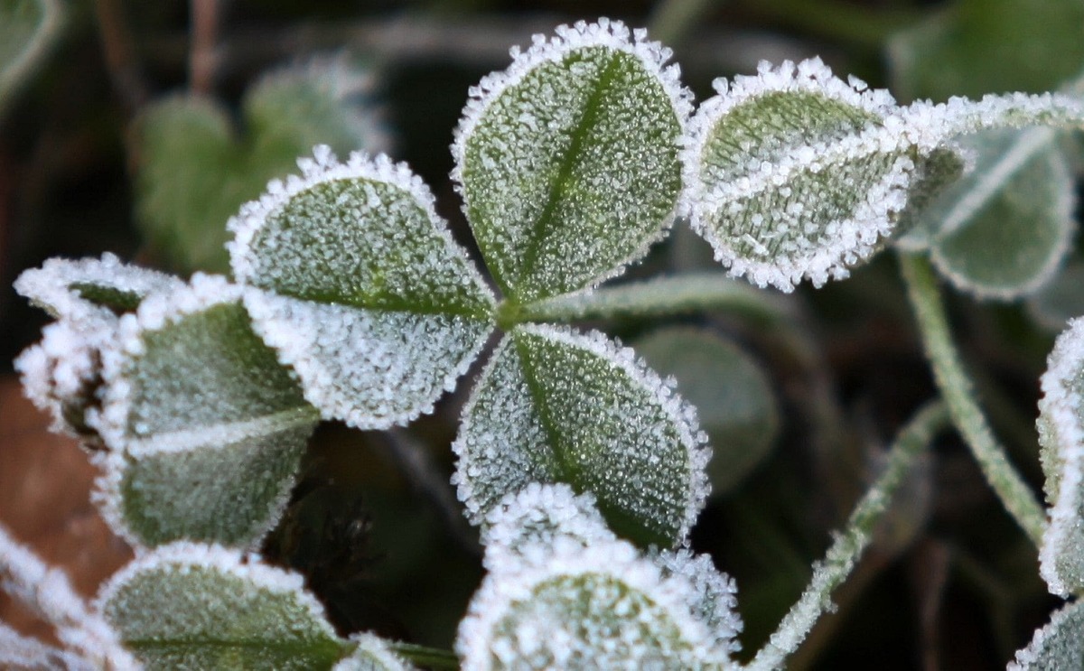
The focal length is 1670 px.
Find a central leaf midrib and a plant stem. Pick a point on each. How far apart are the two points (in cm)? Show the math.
Central leaf midrib: at (565, 172), depth ≈ 8.4 cm
Plant stem: at (965, 398), depth ≈ 9.1 cm
Gap in the image plane ≈ 2.5 cm
Depth gap = 9.1 − 8.4 = 0.7 cm
Total distance = √(gap in the image plane² + depth gap²) = √(2.5² + 0.7²) = 2.6 cm
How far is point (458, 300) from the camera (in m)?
0.09
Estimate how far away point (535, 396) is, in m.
0.09
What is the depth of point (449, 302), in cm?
8.5
